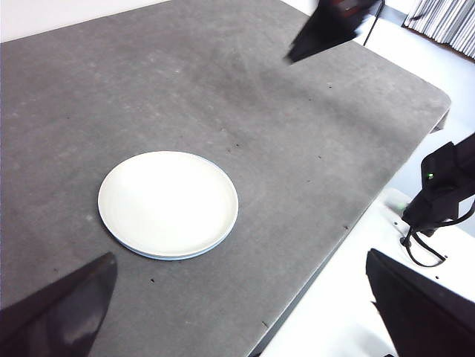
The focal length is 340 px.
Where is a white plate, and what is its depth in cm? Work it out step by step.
Location: (168, 203)
Endpoints: (98, 206), (237, 206)
Size in pixels = 237 - 98 = 139 px
Actual size ≈ 20.9 cm
Depth = focal length × actual size / size in pixels = 340 × 20.9 / 139 = 51.1 cm
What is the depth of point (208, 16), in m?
0.963
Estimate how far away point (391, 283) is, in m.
0.102
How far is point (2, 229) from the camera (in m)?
0.461
